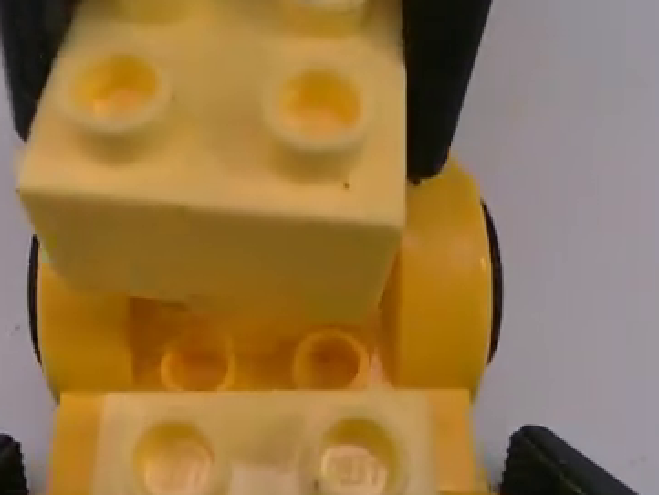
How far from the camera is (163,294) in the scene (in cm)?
7.2

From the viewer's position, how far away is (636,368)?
0.12 m

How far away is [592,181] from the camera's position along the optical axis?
13.8cm

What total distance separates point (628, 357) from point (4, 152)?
0.12 metres

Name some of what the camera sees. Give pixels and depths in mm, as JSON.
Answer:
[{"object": "loose block", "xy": [218, 167], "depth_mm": 60}, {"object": "wheels", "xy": [449, 285], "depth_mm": 81}]

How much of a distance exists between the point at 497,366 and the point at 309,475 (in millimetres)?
59

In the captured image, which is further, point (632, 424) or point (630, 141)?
point (630, 141)

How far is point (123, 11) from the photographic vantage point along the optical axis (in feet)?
0.21

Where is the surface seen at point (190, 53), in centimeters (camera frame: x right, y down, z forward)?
(-1.3, -1.8, 6.5)

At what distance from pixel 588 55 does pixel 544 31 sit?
0.035ft

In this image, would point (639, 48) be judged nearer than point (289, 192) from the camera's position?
No

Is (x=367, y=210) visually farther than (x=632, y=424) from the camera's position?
No

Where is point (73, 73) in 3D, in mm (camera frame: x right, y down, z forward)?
(-23, -15, 61)

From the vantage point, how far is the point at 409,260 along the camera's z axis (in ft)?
0.27

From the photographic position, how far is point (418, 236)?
83 millimetres

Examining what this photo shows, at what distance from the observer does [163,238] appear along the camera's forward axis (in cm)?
6.2

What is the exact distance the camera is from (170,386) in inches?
3.16

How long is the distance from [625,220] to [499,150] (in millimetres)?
26
